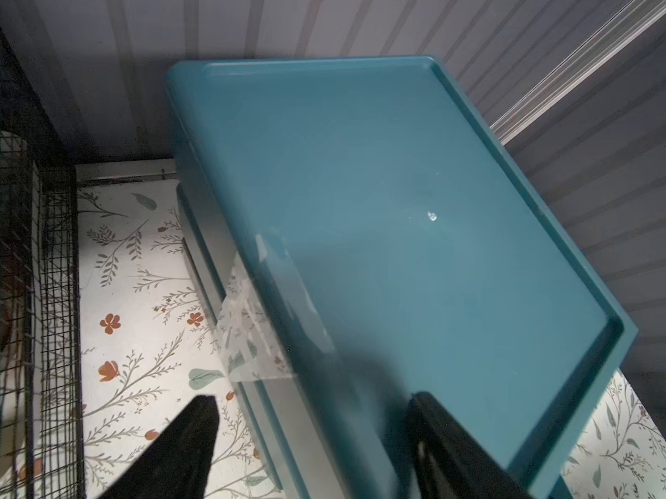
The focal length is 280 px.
1. What distance separates point x=288, y=230 from the camera, in metres?
0.105m
2. Report the depth value at the cabinet at x=406, y=216. Report lengths in metres.
0.136m
3. Please give distance of the cabinet at x=406, y=216 from point x=194, y=455. Report lengths in metres.
0.117m
4. Compared with point x=93, y=344, is point x=194, y=455 farther from the camera?
No
